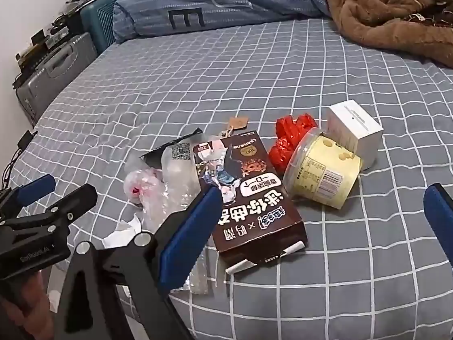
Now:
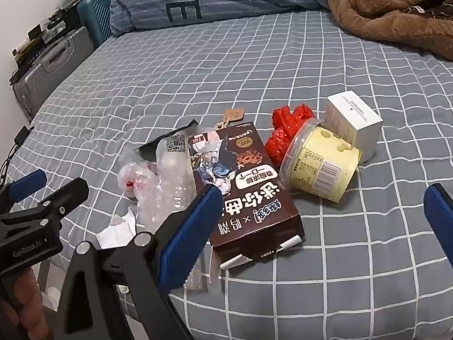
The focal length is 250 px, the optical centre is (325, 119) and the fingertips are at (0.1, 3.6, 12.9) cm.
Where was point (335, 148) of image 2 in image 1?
[337, 157]
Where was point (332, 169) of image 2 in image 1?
[334, 177]
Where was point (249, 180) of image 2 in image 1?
[253, 187]
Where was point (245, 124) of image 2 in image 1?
[249, 133]
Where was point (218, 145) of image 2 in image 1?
[223, 153]
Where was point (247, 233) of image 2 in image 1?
[252, 239]
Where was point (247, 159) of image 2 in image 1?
[251, 167]
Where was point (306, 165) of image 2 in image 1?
[309, 173]
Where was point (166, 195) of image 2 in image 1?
[172, 202]
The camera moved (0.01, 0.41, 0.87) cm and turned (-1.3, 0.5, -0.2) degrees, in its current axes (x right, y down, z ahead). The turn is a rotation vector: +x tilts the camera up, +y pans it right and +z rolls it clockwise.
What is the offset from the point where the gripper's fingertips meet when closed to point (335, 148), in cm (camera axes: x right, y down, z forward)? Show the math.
Same point in image 1: (337, 157)
Lens distortion: small
Without the rotation = (337, 157) rotated by (1.3, -0.5, 0.2) degrees = (335, 151)
Disparity in y = 151 - 148 = 3 px, too small to triangulate
Depth by eye ~ 25.9 cm
Right of the camera = (x - centre x) * depth / focal length = (335 - 325) * 25.9 / 250 = 1.0 cm
Down from the camera = (y - centre y) * depth / focal length = (148 - 119) * 25.9 / 250 = 3.0 cm
Offset = (right, down, depth) - fingertips = (1.0, 3.0, 25.9) - (0.1, 3.6, 12.9) = (0.9, -0.6, 13.0) cm
If I closed now, would that point be between the fingertips? no
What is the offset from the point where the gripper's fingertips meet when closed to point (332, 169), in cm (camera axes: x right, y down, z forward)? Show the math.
Same point in image 1: (334, 177)
Lens distortion: small
Without the rotation = (334, 177) rotated by (1.3, -0.5, 0.2) degrees = (332, 171)
Disparity in y = 171 - 169 = 2 px, too small to triangulate
Depth by eye ~ 24.9 cm
Right of the camera = (x - centre x) * depth / focal length = (332 - 325) * 24.9 / 250 = 0.7 cm
Down from the camera = (y - centre y) * depth / focal length = (169 - 119) * 24.9 / 250 = 5.0 cm
Offset = (right, down, depth) - fingertips = (0.7, 5.0, 24.9) - (0.1, 3.6, 12.9) = (0.6, 1.4, 12.0) cm
If I closed now, would that point be between the fingertips? no
